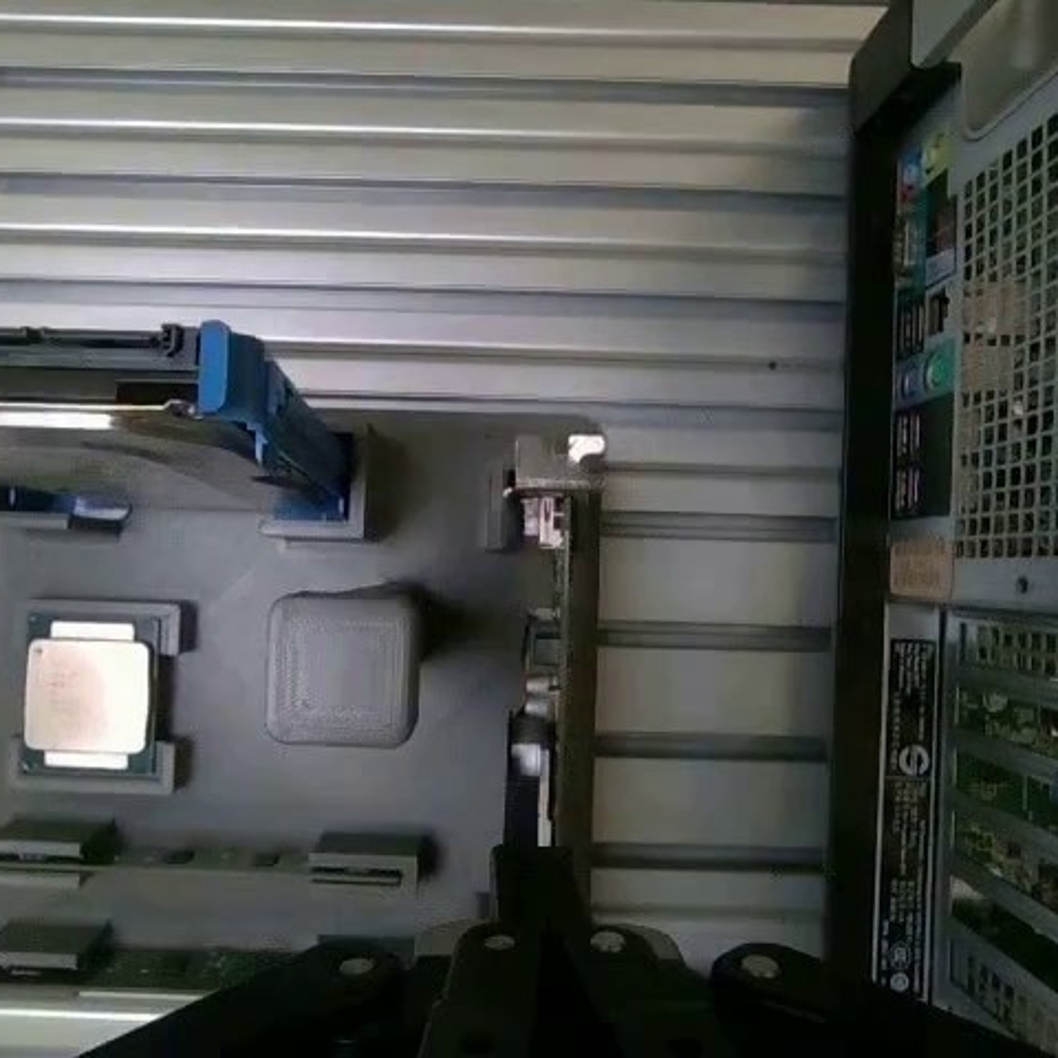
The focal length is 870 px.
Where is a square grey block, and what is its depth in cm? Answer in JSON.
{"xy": [342, 651], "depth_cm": 16.6}
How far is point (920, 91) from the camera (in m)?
0.270
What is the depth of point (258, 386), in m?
0.159
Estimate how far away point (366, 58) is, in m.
0.323
